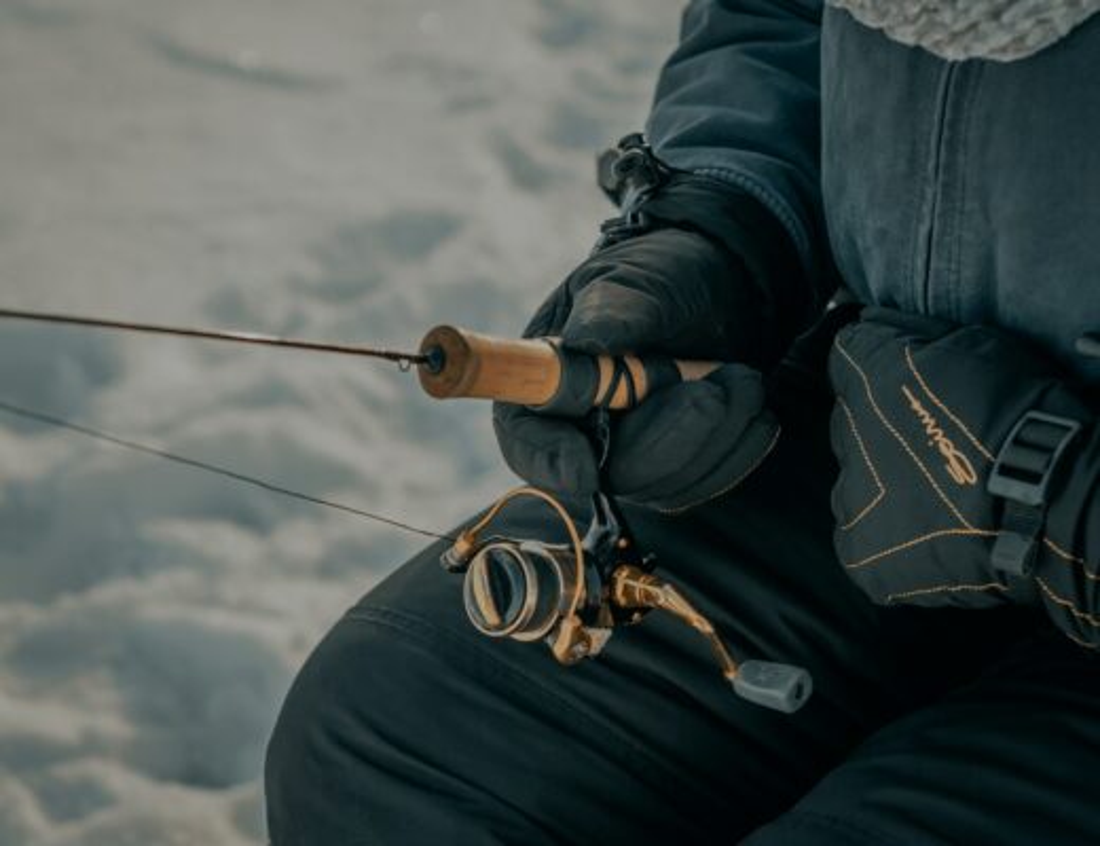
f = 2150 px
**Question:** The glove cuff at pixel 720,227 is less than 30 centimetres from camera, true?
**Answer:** Nope

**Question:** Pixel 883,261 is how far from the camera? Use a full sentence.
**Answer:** The distance from the camera to pixel 883,261 is 74.3 centimetres.

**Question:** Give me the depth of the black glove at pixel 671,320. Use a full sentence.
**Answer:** The black glove at pixel 671,320 appears at a camera distance of 76.9 centimetres.

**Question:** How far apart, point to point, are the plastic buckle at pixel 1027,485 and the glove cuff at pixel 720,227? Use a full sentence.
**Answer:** Between the plastic buckle at pixel 1027,485 and the glove cuff at pixel 720,227, the distance is 19.5 centimetres.

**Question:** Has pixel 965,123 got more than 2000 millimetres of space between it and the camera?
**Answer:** Nope

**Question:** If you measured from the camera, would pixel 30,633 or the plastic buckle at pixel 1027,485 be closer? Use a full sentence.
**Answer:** The nearer to the camera, of pixel 30,633 and the plastic buckle at pixel 1027,485, is the plastic buckle at pixel 1027,485.

